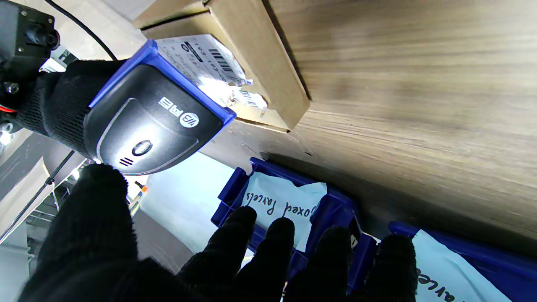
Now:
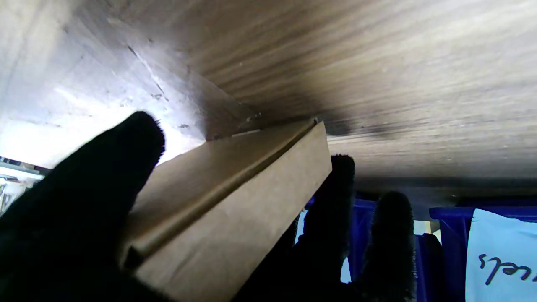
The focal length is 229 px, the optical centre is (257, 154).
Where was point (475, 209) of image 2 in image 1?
[420, 230]
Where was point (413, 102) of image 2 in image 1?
[382, 116]
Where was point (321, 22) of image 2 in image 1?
[338, 47]
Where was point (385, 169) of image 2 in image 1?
[363, 170]
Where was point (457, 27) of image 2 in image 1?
[405, 76]
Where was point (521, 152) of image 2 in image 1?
[452, 185]
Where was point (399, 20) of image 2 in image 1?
[376, 61]
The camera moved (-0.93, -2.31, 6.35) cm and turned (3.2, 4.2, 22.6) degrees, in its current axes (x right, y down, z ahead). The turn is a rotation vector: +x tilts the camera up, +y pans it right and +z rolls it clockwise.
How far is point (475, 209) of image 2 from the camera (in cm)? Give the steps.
In image 1: (420, 230)
Lens distortion: small
Without the rotation = (420, 230) rotated by (-3.2, -4.2, -22.6) degrees = (416, 177)
Shift in x = 416 - 475 = -59 px
Pixels from centre = 416 - 257 = 159 px
Depth = (focal length × move right - pixels from centre × move ahead) / shift = (229 × (-0.93) - 159 × 6.35) / (-59) = (-212.97 - 1009.65) / (-59) = -1222.62 / (-59) = 20.7 cm
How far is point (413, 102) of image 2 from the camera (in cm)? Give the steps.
In image 1: (382, 116)
Lens distortion: small
Without the rotation = (382, 116) rotated by (-3.2, -4.2, -22.6) degrees = (340, 90)
Shift in x = 340 - 413 = -73 px
Pixels from centre = 340 - 257 = 83 px
Depth = (focal length × move right - pixels from centre × move ahead) / shift = (229 × (-0.93) - 83 × 6.35) / (-73) = (-212.97 - 527.05) / (-73) = -740.02 / (-73) = 10.1 cm
